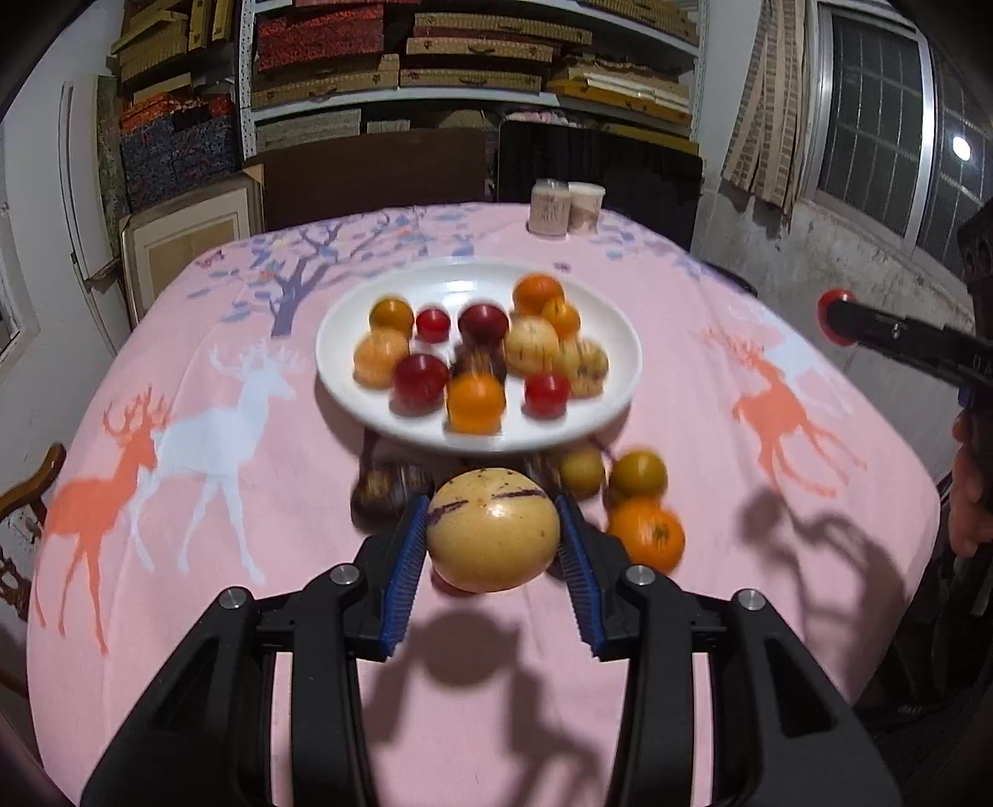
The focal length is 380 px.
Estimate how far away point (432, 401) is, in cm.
24.7
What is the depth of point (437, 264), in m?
0.378
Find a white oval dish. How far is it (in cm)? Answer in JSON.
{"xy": [450, 284], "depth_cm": 38.0}
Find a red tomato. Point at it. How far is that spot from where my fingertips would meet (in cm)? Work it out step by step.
Where the fingertips would meet: pixel (490, 508), depth ≈ 13.1 cm
Red tomato: pixel (546, 390), depth ≈ 25.0 cm
Forward = object depth - fingertip depth = 25.0 - 13.1 = 11.9 cm
Right of the fingertips ≈ 3.7 cm
Down from the fingertips ≈ -4.7 cm
Distance = sqrt(forward^2 + right^2 + down^2) = sqrt(11.9^2 + 3.7^2 + (-4.7)^2) = 13.3 cm
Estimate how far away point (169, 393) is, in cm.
25.1
